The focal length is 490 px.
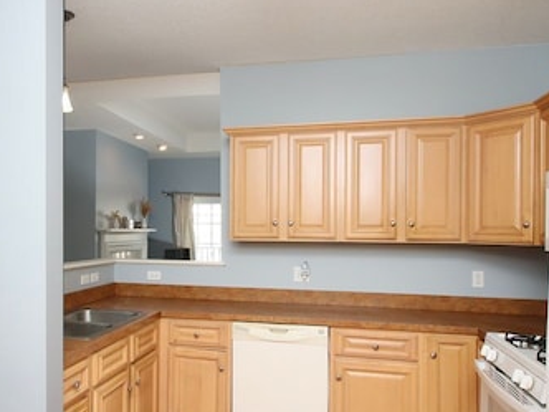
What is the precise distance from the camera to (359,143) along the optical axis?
3.22 m

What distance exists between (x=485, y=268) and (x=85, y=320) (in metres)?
2.59

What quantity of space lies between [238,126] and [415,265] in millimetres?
1529

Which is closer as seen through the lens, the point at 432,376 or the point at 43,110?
the point at 43,110

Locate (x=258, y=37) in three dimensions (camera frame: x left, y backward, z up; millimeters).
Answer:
(116, -3062, 1022)

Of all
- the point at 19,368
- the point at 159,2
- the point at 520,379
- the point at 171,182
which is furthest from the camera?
the point at 171,182

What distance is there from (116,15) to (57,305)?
173 centimetres

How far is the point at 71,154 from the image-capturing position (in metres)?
5.87

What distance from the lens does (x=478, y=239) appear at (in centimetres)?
307

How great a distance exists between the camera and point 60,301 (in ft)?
5.50

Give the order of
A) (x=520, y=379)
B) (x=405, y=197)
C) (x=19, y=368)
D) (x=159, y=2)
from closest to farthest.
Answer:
(x=19, y=368) < (x=520, y=379) < (x=159, y=2) < (x=405, y=197)

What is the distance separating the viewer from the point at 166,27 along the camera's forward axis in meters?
2.85

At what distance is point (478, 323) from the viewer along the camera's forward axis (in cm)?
301

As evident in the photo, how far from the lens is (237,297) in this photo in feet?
11.7

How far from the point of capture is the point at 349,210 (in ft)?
10.6

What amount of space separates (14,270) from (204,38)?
1.99 meters

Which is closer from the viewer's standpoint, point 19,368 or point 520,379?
point 19,368

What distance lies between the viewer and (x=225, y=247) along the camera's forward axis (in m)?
3.60

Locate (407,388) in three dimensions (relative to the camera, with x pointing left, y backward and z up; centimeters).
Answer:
(-72, -288, -102)

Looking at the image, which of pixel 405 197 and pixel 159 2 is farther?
pixel 405 197

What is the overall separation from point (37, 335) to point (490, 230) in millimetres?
2497

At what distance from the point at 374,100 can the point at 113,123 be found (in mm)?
3125

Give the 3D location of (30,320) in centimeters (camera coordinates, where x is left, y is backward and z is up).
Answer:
(83, -156, -39)
